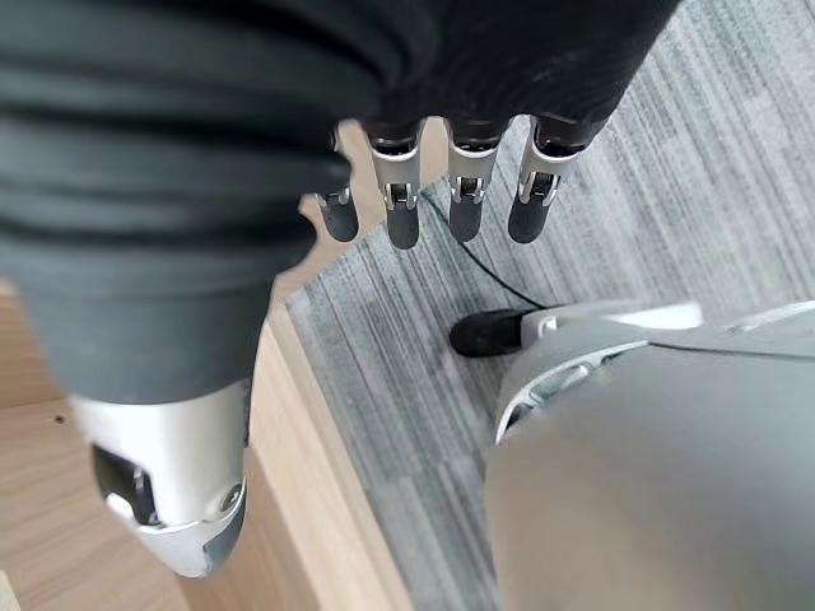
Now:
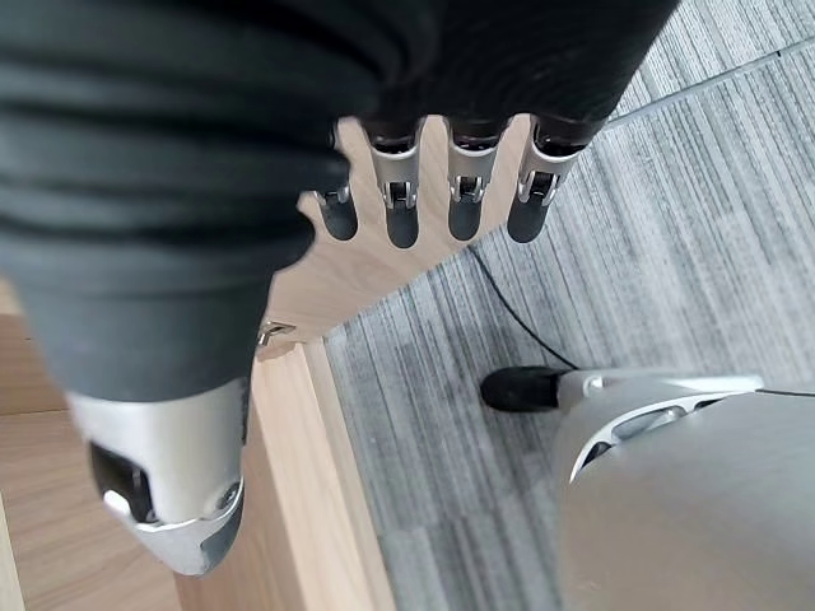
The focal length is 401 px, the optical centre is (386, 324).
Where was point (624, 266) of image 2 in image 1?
[577, 200]
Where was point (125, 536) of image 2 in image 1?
[111, 527]
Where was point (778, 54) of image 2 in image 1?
out of view
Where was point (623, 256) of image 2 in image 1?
[575, 189]
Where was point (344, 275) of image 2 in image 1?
hidden
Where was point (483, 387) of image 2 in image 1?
[451, 336]
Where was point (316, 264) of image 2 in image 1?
hidden
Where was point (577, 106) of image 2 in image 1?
on the gripper
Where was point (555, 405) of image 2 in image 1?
[520, 346]
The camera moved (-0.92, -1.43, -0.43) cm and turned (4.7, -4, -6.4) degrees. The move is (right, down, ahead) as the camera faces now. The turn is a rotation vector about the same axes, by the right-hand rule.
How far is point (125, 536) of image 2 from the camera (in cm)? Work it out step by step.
In image 1: (111, 527)
Lens distortion: small
Without the rotation = (111, 527) rotated by (-4.7, 4, 6.4) degrees = (118, 528)
Shift in y = 528 − 536 = -8 px, too small to triangulate
Depth ≈ 63.5 cm
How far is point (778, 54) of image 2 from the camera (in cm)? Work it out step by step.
In image 1: out of view, so can't triangulate
Depth ≈ 51.1 cm
